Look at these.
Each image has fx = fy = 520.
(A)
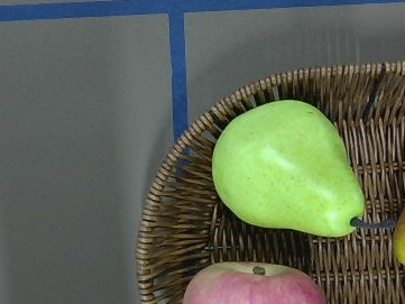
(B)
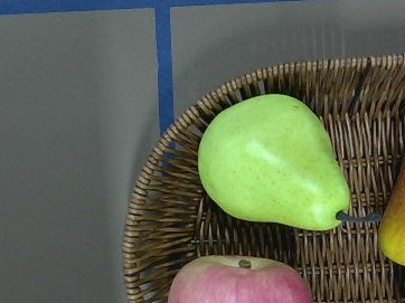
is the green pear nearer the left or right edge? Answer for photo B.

right

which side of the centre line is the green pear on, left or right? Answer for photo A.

right

